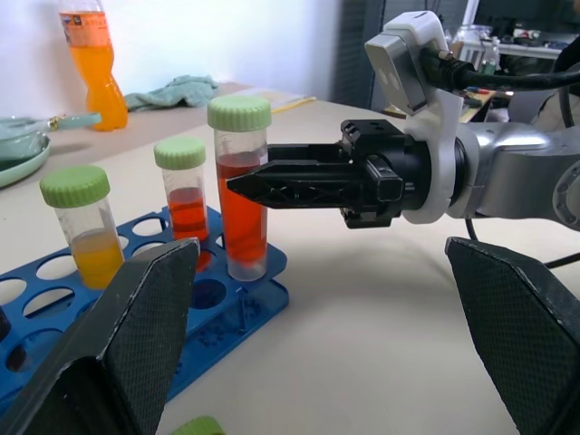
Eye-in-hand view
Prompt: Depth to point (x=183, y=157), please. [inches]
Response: 9.2

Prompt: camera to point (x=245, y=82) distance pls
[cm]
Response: 93.5

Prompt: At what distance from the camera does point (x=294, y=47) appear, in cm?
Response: 105.2

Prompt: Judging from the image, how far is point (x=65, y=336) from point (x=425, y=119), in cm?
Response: 19.3

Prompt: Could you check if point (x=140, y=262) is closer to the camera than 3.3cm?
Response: no

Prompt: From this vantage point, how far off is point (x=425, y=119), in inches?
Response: 7.8

